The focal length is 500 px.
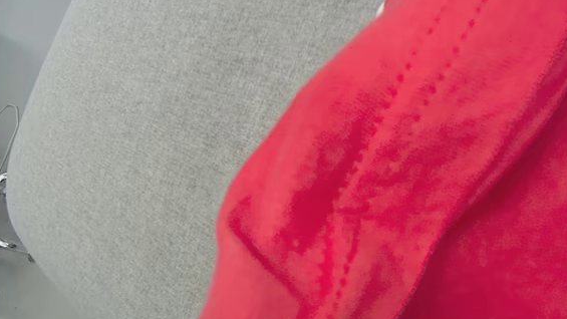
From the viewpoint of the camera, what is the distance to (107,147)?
0.973ft

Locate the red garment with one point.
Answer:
(525, 231)

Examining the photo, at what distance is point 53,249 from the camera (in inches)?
12.27

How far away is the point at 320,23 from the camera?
0.198 metres

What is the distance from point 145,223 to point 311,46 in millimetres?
123

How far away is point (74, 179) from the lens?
1.044 feet

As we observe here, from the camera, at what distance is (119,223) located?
0.874 feet

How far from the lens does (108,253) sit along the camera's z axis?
26.9 cm

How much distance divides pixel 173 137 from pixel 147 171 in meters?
0.026

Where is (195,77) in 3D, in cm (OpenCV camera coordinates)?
(-4.4, -4.0, 25.0)

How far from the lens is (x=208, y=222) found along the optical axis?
211mm

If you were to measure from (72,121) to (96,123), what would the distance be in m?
0.040

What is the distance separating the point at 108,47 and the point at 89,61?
0.026m

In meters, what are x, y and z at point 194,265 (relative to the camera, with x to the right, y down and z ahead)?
(-0.039, 0.046, 0.212)

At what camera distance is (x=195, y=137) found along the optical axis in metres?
0.236
